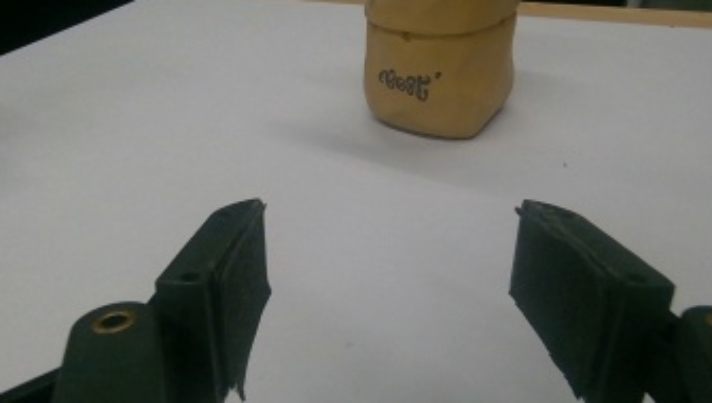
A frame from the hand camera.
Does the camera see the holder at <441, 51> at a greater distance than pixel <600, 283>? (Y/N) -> Y.
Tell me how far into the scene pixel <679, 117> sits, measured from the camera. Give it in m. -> Roughly 0.243 m.
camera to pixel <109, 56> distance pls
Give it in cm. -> Roughly 45.0 cm.
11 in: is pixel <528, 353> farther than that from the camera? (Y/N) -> N.
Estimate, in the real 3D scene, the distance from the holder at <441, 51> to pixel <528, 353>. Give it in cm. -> Roughly 14.1 cm.
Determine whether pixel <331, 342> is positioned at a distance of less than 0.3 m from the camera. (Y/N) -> Y.
